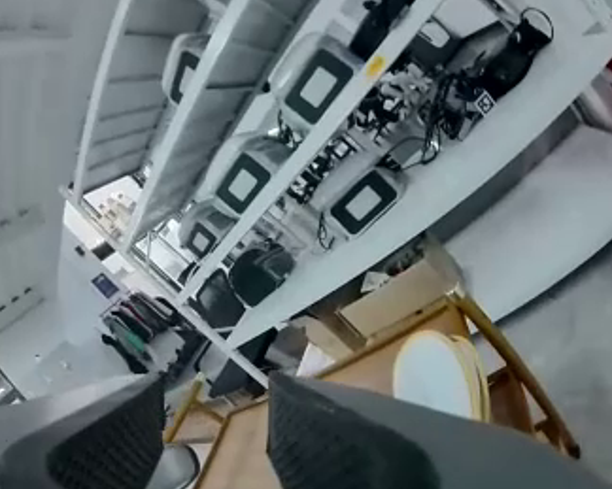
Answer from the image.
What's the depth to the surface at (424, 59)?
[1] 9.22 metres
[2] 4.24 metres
2
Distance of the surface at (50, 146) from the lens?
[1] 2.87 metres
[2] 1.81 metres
2
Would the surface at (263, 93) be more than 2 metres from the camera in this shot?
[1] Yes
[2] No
2
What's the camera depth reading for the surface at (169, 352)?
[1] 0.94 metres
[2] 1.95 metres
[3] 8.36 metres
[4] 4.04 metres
4
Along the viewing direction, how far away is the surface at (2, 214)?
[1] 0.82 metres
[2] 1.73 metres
2
